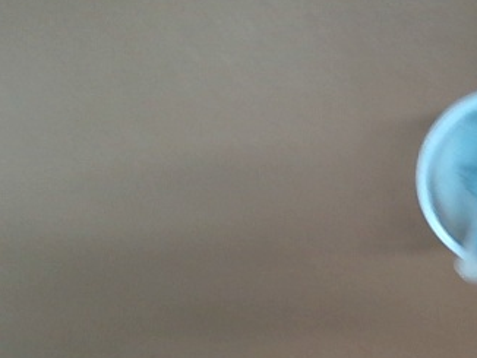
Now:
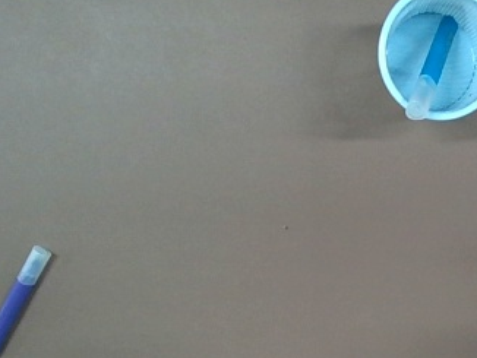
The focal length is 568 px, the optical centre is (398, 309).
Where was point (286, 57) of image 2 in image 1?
[338, 166]
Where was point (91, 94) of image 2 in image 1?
[152, 225]
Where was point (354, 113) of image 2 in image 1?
[426, 221]
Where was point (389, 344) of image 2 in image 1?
out of view
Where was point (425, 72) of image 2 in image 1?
out of view
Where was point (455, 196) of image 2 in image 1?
out of view
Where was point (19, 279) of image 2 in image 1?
out of view
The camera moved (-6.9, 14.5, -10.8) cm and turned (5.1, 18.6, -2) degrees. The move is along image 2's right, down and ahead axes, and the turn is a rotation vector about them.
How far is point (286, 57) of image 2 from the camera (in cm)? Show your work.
Match in image 1: (338, 166)
Lens distortion: small
With the camera's turn undone = (338, 166) rotated by (-5.1, -18.6, 2) degrees = (146, 203)
Shift in y = 203 - 57 = 146 px
Pixels from centre = 203 - 309 = -106 px
Depth = (focal length * move down - pixels from centre * move ahead) / shift = (568 * 14.5 - (-106) * (-10.8)) / 146 = (8236 - 1144.8) / 146 = 7091.2 / 146 = 48.6 cm
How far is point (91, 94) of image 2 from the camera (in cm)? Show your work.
Match in image 1: (152, 225)
Lens distortion: small
With the camera's turn undone = (152, 225) rotated by (-5.1, -18.6, 2) degrees = (-106, 249)
Shift in x = -106 - 91 = -197 px
Pixels from centre = -106 - 398 = -504 px
Depth = (focal length * move right - pixels from centre * move ahead) / shift = (568 * (-6.9) - (-504) * (-10.8)) / (-197) = (-3919.2 - 5443.2) / (-197) = -9362.4 / (-197) = 47.5 cm
